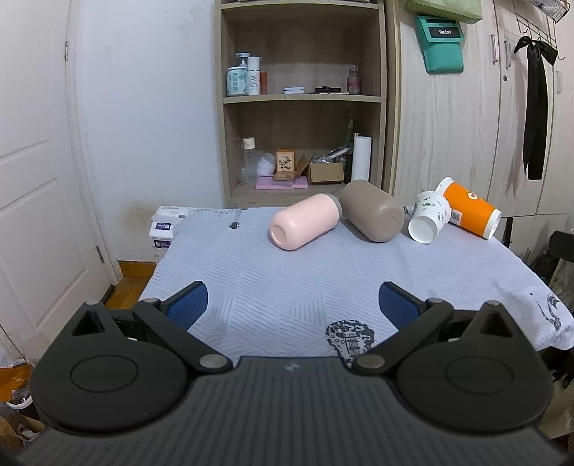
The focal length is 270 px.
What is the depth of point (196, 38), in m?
0.880
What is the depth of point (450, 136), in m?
0.665
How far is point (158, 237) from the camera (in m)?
0.925
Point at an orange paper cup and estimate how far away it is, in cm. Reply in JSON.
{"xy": [469, 208], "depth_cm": 41.5}
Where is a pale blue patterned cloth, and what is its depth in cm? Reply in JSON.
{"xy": [287, 280], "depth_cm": 32.9}
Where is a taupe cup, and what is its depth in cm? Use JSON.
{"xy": [371, 215], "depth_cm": 38.3}
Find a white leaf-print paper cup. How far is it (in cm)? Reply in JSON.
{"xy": [428, 217], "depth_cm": 38.0}
